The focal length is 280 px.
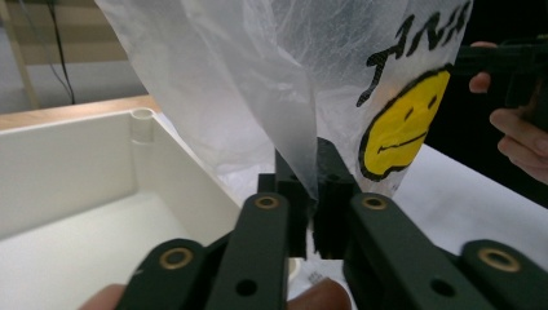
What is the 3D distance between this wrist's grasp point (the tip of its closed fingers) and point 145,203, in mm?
197

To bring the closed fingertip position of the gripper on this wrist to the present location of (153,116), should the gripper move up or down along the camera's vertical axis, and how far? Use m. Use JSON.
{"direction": "up", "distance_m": 0.038}

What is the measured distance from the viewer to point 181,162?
213mm

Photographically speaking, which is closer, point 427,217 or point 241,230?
point 241,230

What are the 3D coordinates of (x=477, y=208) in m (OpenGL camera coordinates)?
(0.247, -0.065, -0.334)

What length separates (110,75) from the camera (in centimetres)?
197.9

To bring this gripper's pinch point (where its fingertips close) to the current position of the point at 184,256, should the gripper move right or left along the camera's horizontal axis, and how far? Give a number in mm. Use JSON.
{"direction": "left", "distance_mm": 29}

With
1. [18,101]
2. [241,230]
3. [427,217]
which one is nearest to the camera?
[241,230]

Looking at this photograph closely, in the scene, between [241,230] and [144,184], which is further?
[144,184]

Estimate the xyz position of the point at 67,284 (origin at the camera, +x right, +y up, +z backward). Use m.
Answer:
(-0.142, -0.090, -0.192)

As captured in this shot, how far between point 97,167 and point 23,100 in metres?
1.818

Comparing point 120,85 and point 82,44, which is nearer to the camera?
point 82,44

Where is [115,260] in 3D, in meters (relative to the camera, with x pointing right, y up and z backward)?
(-0.119, -0.080, -0.211)

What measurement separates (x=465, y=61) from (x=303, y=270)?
0.221 meters

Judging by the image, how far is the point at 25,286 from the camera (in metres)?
0.187

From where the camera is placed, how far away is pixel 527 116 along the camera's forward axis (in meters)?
0.258

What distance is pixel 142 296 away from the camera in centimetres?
4.9

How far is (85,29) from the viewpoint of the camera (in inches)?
47.58

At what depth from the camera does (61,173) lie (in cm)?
21.9

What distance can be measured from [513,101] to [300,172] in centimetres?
26.2

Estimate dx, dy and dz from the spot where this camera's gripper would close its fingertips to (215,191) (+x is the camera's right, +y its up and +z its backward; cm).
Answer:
(-4.9, -1.8, -7.4)

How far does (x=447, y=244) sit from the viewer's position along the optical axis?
11.01 inches

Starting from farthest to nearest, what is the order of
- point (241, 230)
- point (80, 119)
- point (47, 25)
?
point (47, 25) → point (80, 119) → point (241, 230)

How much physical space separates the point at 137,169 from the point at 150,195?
1.08 inches

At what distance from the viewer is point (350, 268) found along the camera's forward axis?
77mm

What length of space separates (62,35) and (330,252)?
59.30 inches

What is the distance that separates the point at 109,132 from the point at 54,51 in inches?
51.46
